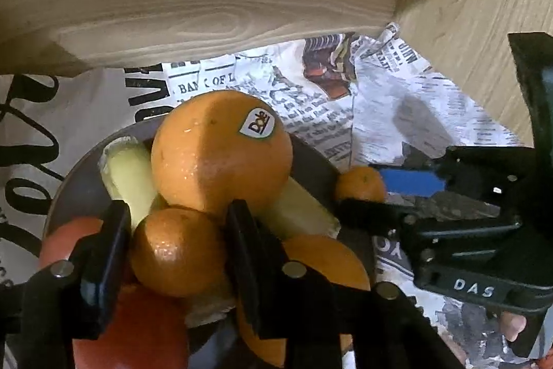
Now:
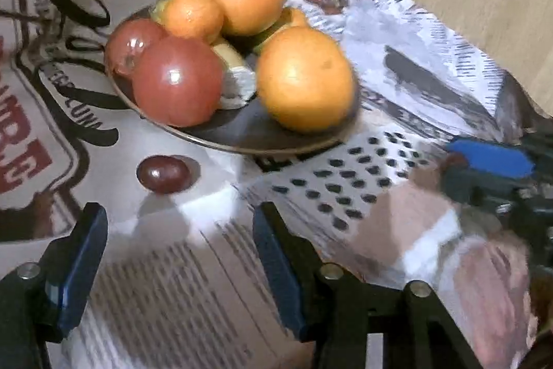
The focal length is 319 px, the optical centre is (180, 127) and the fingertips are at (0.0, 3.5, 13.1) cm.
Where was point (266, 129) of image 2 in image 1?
[244, 361]
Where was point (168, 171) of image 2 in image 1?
out of view
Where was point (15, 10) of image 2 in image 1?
out of view
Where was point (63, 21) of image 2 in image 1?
out of view
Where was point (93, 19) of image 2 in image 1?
[37, 152]
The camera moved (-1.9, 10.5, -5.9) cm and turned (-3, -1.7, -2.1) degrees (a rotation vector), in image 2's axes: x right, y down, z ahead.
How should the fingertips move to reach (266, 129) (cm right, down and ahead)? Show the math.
Match in image 1: (244, 361)
Lens distortion: too large to triangulate
Depth by eye ≈ 19.2 cm
Right of the camera = (x - centre x) * depth / focal length = (266 - 180) * 19.2 / 319 = 5.2 cm
Down from the camera = (y - centre y) * depth / focal length = (129 - 127) * 19.2 / 319 = 0.1 cm
Offset = (right, down, depth) - fingertips = (5.2, 0.1, 19.2) - (0.0, 3.5, 13.1) = (5.2, -3.4, 6.1) cm
Between the fingers? no
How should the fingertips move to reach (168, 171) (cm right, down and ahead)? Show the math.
Match in image 1: out of view, so can't triangulate
Depth by eye ≈ 15.6 cm
Right of the camera = (x - centre x) * depth / focal length = (168 - 180) * 15.6 / 319 = -0.6 cm
Down from the camera = (y - centre y) * depth / focal length = (171 - 127) * 15.6 / 319 = 2.2 cm
Offset = (right, down, depth) - fingertips = (-0.6, 2.2, 15.6) - (0.0, 3.5, 13.1) = (-0.6, -1.3, 2.5) cm
Between the fingers? no
